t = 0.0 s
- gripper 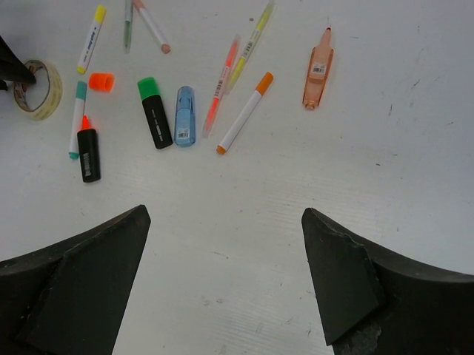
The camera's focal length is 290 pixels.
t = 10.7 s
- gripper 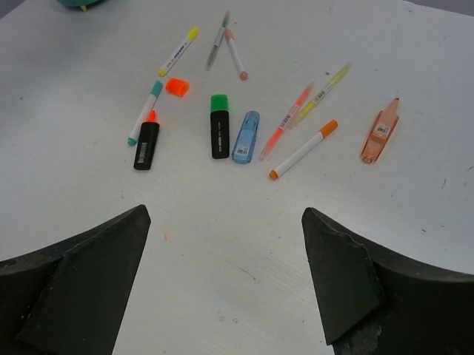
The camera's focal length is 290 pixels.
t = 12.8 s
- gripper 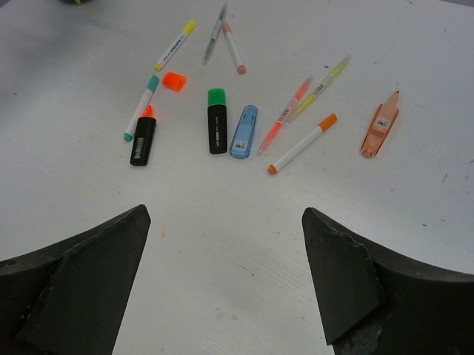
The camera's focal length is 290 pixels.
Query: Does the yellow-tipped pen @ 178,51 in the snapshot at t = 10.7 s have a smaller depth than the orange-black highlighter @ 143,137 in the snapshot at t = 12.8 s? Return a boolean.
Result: false
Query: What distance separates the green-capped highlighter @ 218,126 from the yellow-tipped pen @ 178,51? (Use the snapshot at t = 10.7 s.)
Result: 19.9 cm
